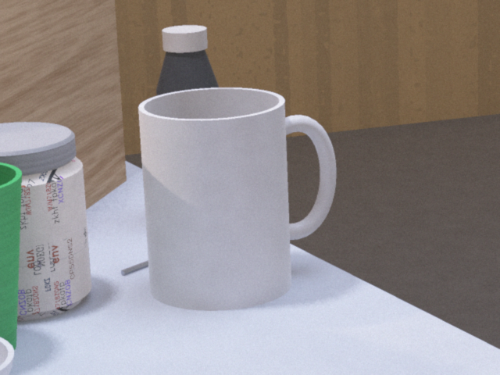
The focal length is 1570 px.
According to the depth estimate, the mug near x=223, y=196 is eighty-nine centimetres from the camera.
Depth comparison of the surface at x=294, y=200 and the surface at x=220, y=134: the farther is the surface at x=294, y=200.
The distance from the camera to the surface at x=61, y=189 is ninety centimetres.
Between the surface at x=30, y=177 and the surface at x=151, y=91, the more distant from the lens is the surface at x=151, y=91.
